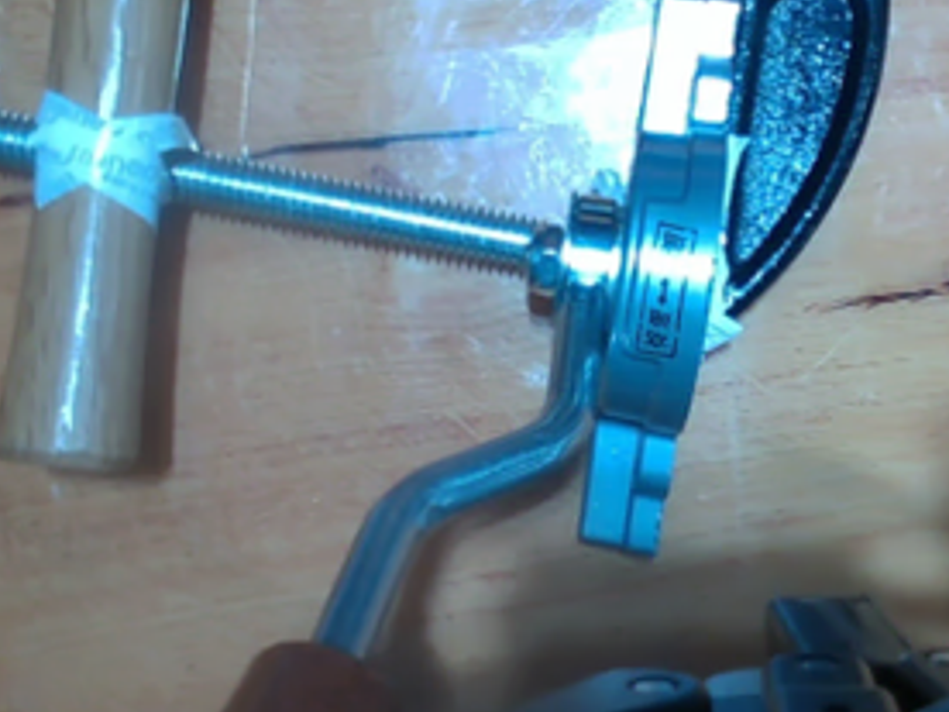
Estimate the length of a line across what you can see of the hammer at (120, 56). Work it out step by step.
Real size ≈ 3.2 cm
Endpoints: (54, 48), (180, 65)
Size in the image = √((180 - 54)² + (65 - 48)²) = 127 px
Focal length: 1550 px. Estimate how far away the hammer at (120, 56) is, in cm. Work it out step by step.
Distance = focal length · real size / size in the image = 1550 · 3.2 / 127 = 39.1 cm
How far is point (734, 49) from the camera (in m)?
0.413
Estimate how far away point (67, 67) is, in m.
0.401
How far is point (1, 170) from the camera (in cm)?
43.6
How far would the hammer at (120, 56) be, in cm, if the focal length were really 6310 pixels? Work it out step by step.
Distance = focal length · real size / size in the image = 6310 · 3.2 / 127 = 159.0 cm
